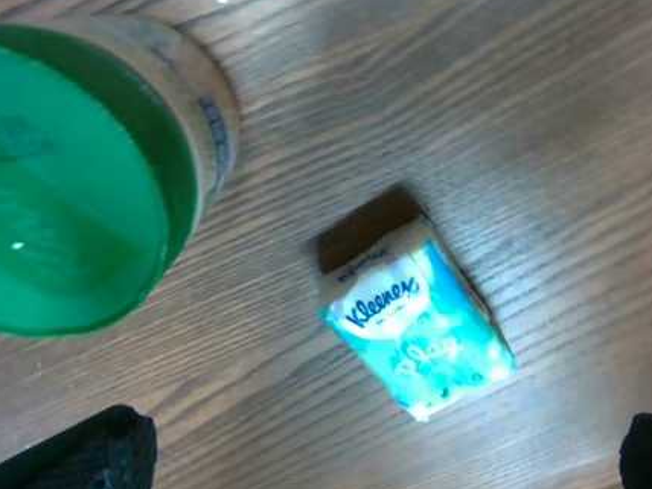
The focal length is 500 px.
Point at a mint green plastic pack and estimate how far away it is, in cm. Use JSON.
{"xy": [404, 311], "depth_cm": 18.4}
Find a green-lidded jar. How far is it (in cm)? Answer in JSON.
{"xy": [69, 130], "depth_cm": 9.3}
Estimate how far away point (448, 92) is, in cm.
17.6
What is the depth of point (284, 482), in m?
0.270
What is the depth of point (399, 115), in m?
0.179
